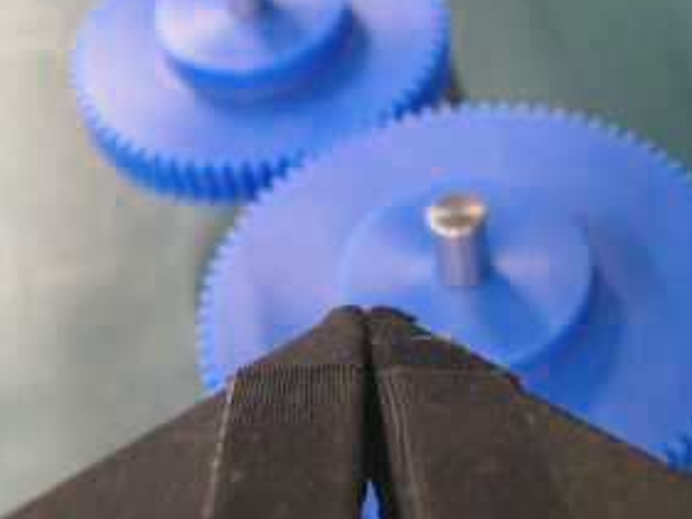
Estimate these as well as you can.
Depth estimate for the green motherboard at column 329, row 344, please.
The camera can't see the green motherboard from here.
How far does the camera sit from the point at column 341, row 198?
38.2 cm
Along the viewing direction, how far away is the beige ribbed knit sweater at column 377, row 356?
I can't tell, because I don't see any beige ribbed knit sweater.
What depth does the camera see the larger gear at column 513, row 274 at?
34.8 cm
